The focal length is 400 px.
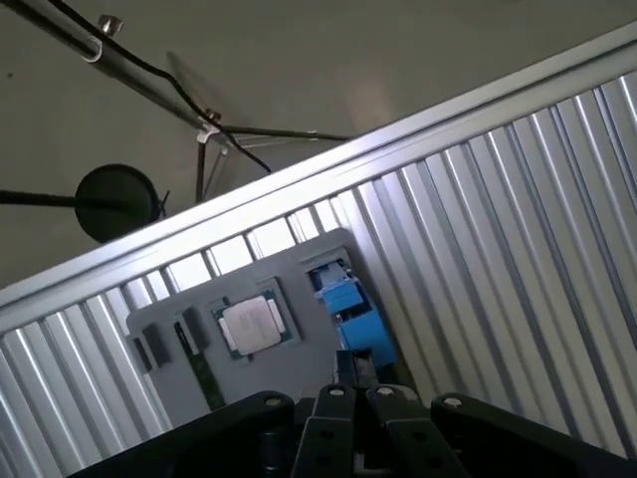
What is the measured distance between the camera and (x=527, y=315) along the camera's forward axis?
13.51 inches

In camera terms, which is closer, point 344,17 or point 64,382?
point 64,382

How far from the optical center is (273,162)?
1151 mm

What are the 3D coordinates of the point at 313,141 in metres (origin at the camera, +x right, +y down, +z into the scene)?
(-0.015, -0.300, 1.154)

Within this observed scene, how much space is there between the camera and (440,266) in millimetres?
343

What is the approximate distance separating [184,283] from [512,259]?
285 millimetres

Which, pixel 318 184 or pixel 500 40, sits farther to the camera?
pixel 500 40

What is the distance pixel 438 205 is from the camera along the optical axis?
342 millimetres

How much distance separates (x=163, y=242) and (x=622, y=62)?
41.8 cm

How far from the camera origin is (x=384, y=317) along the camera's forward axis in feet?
1.12

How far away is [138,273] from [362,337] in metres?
0.23

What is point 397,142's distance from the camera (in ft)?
1.09

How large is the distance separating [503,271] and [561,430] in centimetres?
15.3

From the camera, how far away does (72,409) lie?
338 mm

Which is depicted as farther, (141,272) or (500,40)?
(500,40)

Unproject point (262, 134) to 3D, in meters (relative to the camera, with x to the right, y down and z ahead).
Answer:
(-0.163, -0.320, 1.153)

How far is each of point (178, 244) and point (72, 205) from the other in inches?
34.27

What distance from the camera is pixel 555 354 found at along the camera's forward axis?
34.4cm

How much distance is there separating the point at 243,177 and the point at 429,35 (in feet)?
2.26

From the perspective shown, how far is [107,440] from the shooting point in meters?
0.34

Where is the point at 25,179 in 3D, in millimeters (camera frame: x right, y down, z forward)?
(-862, -190, 1147)
